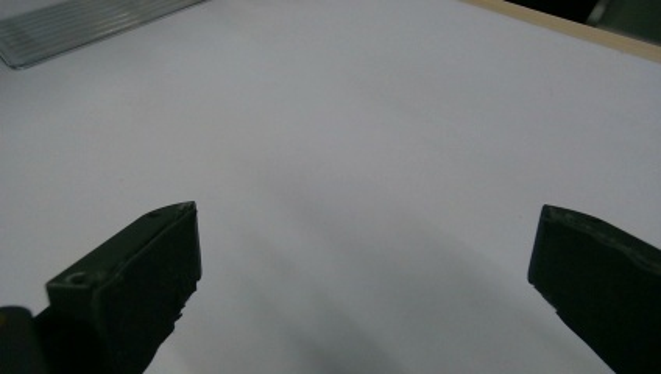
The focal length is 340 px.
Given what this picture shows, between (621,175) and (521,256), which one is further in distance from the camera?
(621,175)

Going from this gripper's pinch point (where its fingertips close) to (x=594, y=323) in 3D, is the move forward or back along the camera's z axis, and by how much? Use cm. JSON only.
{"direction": "back", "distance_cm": 4.1}

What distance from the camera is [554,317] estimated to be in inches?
5.89

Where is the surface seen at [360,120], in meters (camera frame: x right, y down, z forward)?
(0.021, -0.045, 0.233)

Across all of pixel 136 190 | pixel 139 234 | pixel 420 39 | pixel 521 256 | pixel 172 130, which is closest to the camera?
pixel 139 234

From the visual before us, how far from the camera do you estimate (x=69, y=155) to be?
207 millimetres

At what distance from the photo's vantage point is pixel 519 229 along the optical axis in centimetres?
17.9

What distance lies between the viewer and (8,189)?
0.618ft

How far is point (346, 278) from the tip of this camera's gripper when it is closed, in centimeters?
5.9

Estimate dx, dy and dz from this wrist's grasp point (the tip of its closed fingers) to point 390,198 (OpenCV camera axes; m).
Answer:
(0.025, 0.000, 0.078)

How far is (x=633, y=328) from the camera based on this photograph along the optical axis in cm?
6.5

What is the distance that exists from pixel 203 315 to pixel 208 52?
22.6 cm

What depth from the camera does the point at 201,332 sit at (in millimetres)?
142

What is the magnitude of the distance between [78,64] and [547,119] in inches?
14.20

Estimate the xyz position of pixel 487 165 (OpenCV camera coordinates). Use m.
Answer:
(0.097, -0.013, 0.208)

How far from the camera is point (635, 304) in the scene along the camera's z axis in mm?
64

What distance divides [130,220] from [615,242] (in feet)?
0.643

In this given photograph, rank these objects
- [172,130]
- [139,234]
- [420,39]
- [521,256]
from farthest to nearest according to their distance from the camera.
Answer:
1. [420,39]
2. [172,130]
3. [521,256]
4. [139,234]

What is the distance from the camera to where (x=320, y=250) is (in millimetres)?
169

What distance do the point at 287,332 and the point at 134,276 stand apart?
9.3cm

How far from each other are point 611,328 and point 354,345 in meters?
0.094

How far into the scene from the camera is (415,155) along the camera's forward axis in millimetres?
213

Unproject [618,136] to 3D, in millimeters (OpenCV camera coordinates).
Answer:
(195, -34, 227)

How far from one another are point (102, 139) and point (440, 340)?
8.95 inches

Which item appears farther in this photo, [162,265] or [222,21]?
[222,21]

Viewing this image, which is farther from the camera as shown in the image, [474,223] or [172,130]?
[172,130]

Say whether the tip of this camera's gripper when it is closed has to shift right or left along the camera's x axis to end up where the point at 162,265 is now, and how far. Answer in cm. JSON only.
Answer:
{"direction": "left", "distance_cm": 4.5}
